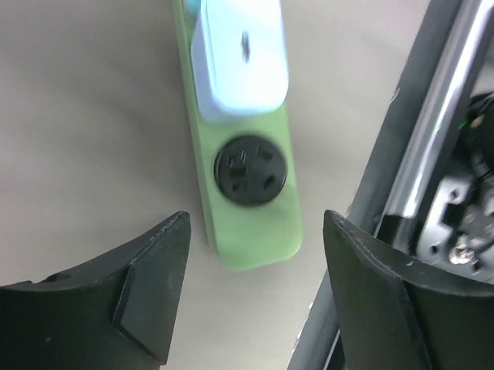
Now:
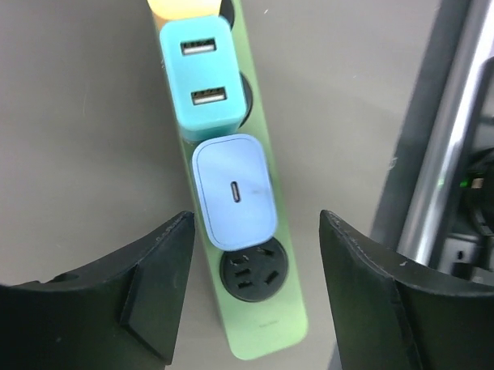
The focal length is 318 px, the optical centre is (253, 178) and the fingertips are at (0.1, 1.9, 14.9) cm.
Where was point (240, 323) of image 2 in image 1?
[230, 229]
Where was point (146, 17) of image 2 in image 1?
out of view
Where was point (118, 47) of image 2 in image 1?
out of view
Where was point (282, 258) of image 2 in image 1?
[280, 163]
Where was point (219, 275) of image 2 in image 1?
[213, 173]
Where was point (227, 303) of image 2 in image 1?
[220, 205]
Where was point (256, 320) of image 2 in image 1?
[247, 227]
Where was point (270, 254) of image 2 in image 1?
[269, 158]
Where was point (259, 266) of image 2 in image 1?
[256, 168]
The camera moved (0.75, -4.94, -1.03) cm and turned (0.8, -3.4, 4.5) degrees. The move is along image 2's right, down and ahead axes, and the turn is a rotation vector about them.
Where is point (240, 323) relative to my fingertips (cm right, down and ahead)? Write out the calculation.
In image 1: (230, 229)
Lens distortion: small
Without the rotation = (230, 229) rotated by (-0.8, 3.4, -4.5) degrees = (253, 234)
Disparity in y = 234 - 323 = -89 px
Pixels from centre = 234 - 178 = 56 px
Depth = (focal length * move down - pixels from centre * move ahead) / disparity = (318 * (-4.94) - 56 * (-1.03)) / (-89) = (-1570.92 - (-57.68)) / (-89) = -1513.24 / (-89) = 17.0 cm
Right of the camera = (x - centre x) * depth / focal length = (240 - 253) * 17.0 / 318 = -0.7 cm
Down from the camera = (y - centre y) * depth / focal length = (323 - 178) * 17.0 / 318 = 7.8 cm
Offset = (right, down, depth) - fingertips = (-0.7, 7.8, 17.0) - (0.1, 1.9, 14.9) = (-0.8, 5.9, 2.1) cm
If I closed now, would that point be between the fingertips? no
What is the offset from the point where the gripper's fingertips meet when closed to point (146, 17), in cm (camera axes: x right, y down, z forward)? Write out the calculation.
In image 1: out of view, so can't triangulate
Estimated depth ≈ 18.1 cm
Right of the camera ≈ -6.2 cm
Down from the camera ≈ -9.3 cm
Offset = (right, down, depth) - fingertips = (-6.2, -9.3, 18.1) - (0.1, 1.9, 14.9) = (-6.3, -11.2, 3.2) cm
If I closed now, would that point be between the fingertips? no
